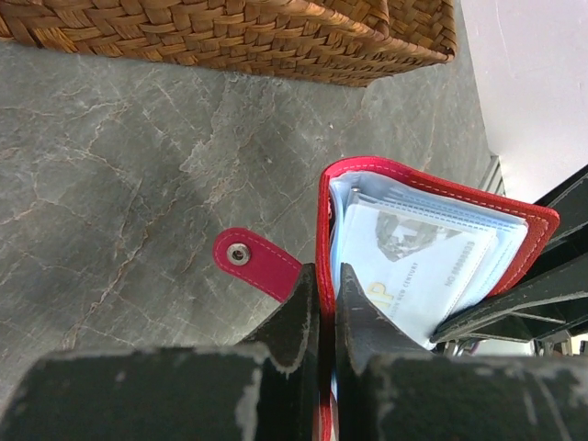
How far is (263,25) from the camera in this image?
0.526 feet

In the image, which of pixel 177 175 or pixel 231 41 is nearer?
pixel 231 41

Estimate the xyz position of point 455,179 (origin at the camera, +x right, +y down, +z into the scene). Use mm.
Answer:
(206, -52, 489)

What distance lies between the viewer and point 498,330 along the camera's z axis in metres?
0.194

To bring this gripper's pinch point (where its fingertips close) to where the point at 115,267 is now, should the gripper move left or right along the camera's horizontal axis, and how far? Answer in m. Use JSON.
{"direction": "left", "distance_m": 0.088}

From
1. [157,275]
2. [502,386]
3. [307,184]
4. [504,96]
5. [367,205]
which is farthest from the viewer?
[504,96]

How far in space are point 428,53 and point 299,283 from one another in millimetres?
189

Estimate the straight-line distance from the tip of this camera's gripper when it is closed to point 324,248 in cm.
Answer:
3.0

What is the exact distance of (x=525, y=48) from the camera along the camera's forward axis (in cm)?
53.5

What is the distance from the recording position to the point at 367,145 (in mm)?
328

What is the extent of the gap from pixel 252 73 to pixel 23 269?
5.70 inches

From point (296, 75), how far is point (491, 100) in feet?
1.587

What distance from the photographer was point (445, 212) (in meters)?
0.141

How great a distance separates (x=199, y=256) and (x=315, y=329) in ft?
0.425

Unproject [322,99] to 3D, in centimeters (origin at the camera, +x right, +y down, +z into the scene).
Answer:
(2.1, -8.7, 28.4)

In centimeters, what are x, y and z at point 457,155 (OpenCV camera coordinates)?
(21.4, -8.5, 50.1)

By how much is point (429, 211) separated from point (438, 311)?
0.187 ft

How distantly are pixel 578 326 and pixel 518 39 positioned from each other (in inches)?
19.29

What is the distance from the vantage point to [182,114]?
19.9cm

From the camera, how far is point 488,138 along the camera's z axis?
0.641 metres

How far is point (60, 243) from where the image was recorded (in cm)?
15.9

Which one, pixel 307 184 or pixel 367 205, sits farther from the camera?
pixel 307 184

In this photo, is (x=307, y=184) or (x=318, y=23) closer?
(x=318, y=23)

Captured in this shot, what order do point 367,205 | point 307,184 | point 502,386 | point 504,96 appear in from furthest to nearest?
point 504,96
point 307,184
point 367,205
point 502,386

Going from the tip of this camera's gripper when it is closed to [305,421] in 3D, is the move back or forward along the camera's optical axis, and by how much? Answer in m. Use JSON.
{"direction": "back", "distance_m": 0.091}

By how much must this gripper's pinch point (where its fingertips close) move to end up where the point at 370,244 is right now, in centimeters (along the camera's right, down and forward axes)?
(1.7, -0.9, 0.6)

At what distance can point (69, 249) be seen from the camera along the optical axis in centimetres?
16.2
